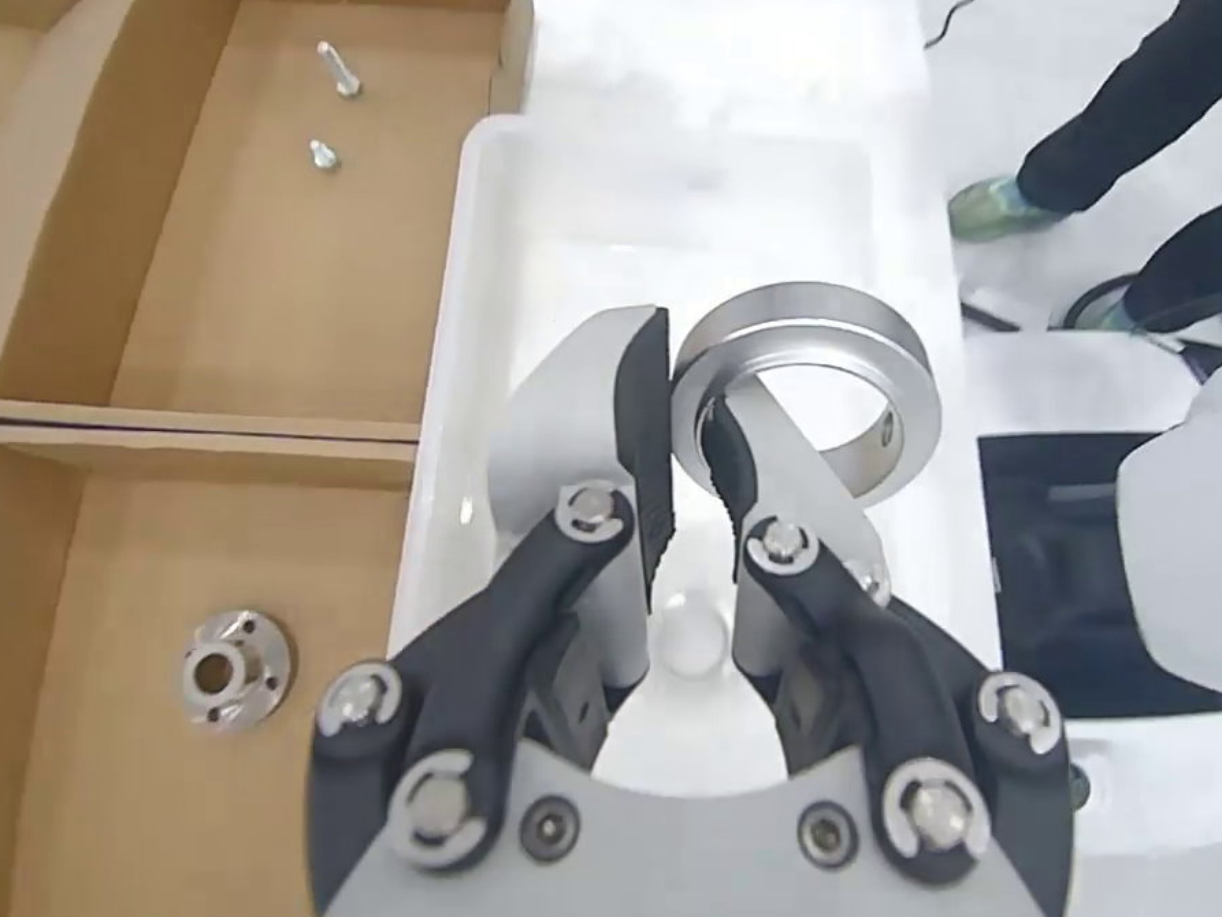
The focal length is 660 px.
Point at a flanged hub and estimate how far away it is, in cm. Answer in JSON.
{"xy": [237, 668], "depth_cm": 29.7}
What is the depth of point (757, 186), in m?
0.351
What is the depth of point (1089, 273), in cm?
126.2
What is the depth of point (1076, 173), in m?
1.090
